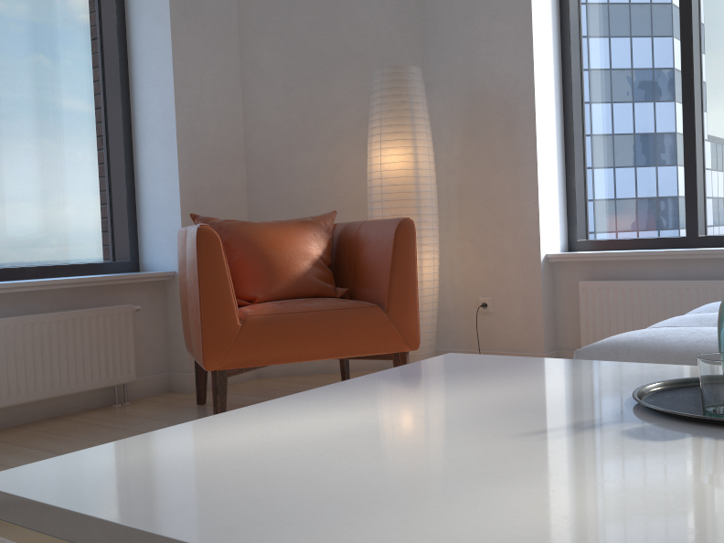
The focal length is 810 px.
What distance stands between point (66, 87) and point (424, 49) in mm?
1857

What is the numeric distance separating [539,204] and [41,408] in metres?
2.51

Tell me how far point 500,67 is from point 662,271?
131 cm

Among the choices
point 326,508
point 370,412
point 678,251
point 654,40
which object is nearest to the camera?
point 326,508

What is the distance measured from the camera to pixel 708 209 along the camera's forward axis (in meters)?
4.00

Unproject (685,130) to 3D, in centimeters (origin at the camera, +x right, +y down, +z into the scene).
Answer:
(158, -69, 392)

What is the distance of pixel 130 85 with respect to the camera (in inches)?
163

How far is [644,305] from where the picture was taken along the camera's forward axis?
3.80m

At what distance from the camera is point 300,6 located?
14.2 feet

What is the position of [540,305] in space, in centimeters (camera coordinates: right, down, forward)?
(91, 17, 408)

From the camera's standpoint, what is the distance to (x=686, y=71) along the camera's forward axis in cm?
391

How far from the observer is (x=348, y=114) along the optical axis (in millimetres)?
4380

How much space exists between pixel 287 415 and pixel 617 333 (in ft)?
9.76

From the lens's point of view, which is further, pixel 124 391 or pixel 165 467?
pixel 124 391

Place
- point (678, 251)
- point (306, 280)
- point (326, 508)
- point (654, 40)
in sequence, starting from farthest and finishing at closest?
point (654, 40) → point (678, 251) → point (306, 280) → point (326, 508)

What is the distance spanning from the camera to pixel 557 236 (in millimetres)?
4222

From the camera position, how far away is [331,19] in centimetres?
435

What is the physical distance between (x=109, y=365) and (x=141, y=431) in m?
0.59

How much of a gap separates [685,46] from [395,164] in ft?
5.01

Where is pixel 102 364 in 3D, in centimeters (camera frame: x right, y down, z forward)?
(-116, 42, 367)

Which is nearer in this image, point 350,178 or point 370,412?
point 370,412

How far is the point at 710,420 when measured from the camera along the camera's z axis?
104cm

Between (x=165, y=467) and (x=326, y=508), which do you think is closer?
(x=326, y=508)
